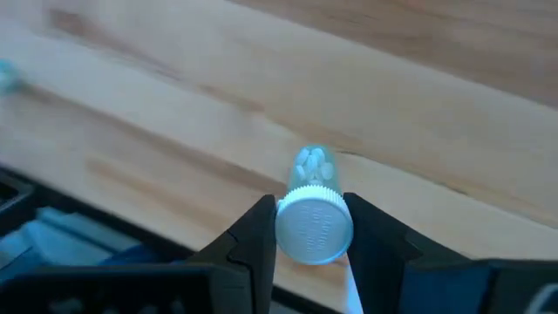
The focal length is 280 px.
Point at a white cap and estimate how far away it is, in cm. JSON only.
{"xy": [312, 221], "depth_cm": 8.8}
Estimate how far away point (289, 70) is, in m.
0.141
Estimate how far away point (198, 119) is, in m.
0.169
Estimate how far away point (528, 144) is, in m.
0.128
